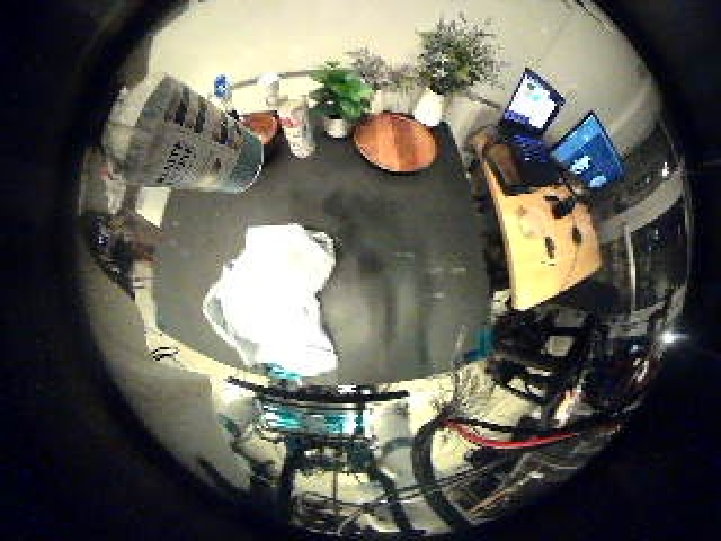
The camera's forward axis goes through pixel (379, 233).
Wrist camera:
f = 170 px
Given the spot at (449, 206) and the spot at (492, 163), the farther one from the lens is the spot at (492, 163).
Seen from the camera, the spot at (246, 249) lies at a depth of 28.8 cm.
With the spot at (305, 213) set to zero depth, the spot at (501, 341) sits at 49.6 cm.
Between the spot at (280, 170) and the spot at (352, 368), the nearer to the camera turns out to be the spot at (352, 368).
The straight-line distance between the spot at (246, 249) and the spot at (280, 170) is 26.9 cm.
